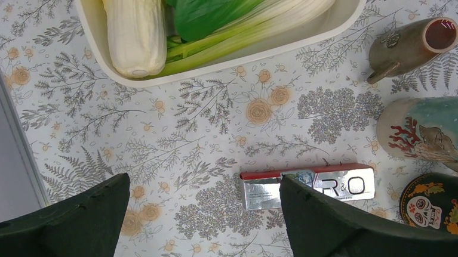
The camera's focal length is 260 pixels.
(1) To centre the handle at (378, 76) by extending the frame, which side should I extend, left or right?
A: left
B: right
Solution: B
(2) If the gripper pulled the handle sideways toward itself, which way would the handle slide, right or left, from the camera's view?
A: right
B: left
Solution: B
